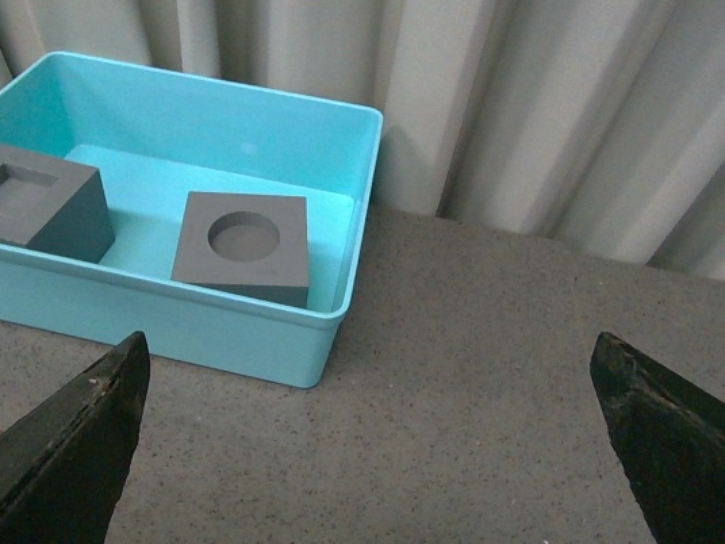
Is the target, the square-recess cube at (19, 198), left or right of where the fingers are? -> left
What is the remaining forward travel for the fingers to reach the square-recess cube at (19, 198)? Report lengths in metres. -> 0.281
